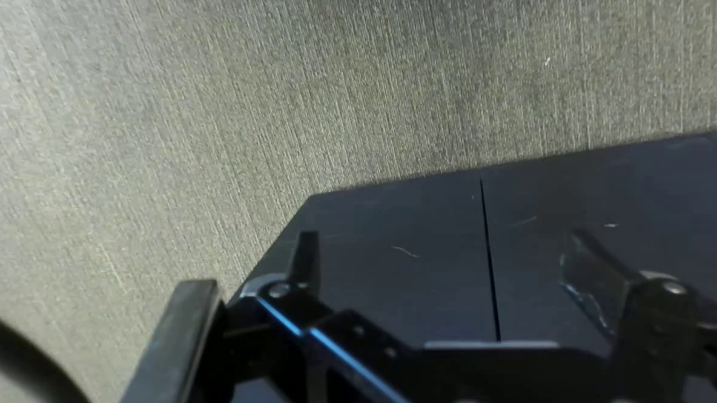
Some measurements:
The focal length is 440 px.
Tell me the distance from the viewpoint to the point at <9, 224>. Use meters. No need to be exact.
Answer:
Looks like 1.22 m.
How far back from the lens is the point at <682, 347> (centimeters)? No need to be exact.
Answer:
Its depth is about 9 cm.
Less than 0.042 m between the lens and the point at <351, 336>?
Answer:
no
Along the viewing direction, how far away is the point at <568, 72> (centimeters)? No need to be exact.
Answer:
About 78 cm from the camera.
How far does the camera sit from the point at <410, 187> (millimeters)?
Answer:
It's 782 mm away.
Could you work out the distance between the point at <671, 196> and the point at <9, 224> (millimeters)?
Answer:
1487 mm
